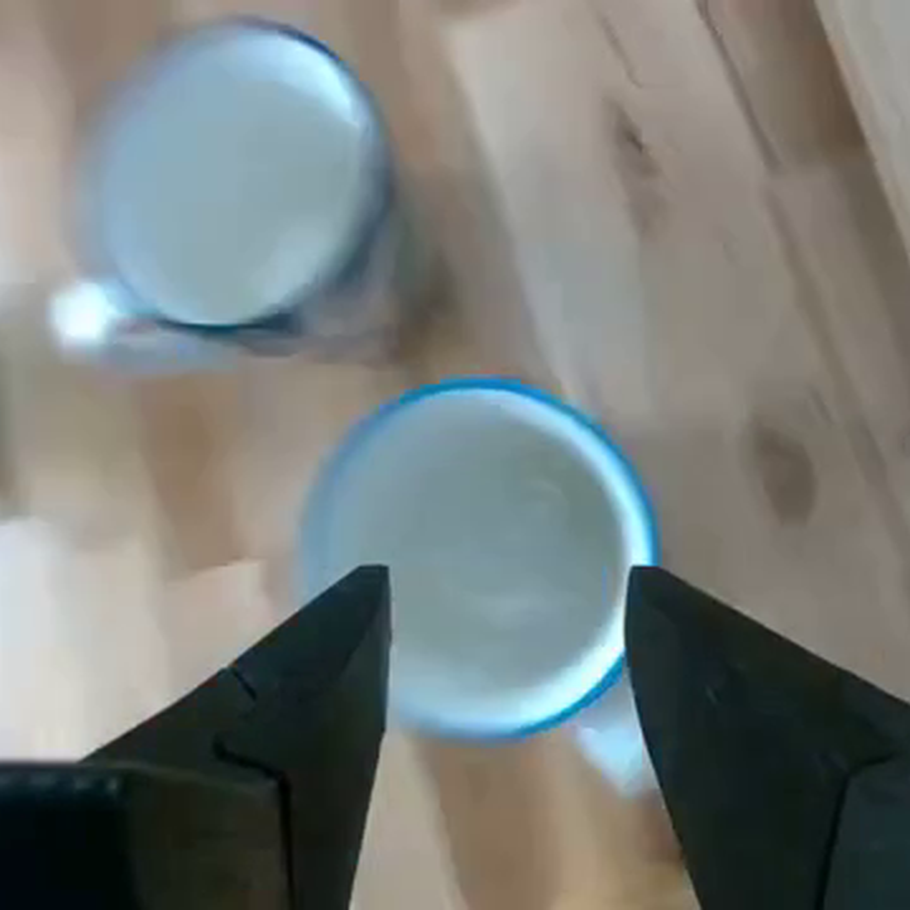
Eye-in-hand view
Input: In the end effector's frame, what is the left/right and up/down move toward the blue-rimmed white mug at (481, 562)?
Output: Move 0.001 meters left and 0.044 meters down.
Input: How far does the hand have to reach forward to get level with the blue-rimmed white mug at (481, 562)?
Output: Around 0.099 meters forward.
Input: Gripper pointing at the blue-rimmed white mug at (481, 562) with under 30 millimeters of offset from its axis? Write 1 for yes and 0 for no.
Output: 0
